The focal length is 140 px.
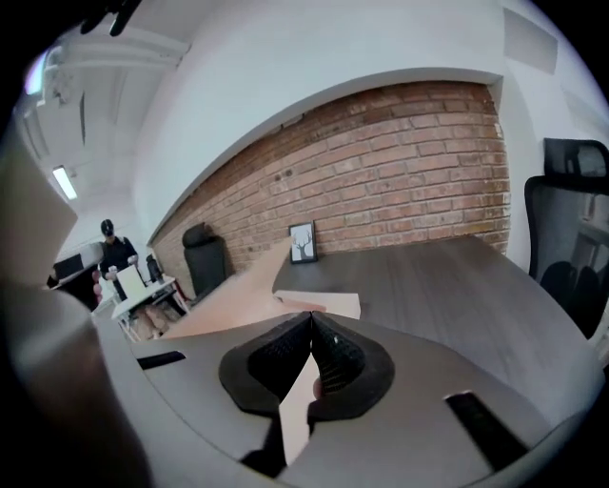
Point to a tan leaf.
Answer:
(297,405)

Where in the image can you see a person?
(115, 251)

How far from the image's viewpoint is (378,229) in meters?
0.608

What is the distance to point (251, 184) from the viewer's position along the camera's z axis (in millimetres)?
779

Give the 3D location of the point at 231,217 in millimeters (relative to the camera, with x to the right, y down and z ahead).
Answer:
(-560, -177, 937)

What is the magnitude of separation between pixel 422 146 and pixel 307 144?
19.34 inches

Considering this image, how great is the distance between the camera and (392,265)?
0.468m

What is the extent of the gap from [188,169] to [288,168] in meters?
0.774

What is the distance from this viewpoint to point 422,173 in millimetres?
458

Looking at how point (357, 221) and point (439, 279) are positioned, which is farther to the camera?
point (357, 221)

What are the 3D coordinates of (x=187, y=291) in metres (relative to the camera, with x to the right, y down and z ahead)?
(-2.226, 0.880, 2.067)

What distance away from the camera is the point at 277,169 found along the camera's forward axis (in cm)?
68.7

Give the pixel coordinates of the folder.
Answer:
(239, 291)

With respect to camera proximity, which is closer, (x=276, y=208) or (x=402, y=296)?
(x=402, y=296)

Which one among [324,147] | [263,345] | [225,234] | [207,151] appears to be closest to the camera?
[263,345]

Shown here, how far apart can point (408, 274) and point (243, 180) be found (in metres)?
0.954

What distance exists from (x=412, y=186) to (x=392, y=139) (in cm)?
20.6

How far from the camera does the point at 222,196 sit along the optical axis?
0.907 metres

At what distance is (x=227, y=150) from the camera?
0.615 metres

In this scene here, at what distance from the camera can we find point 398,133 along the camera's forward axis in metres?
0.439
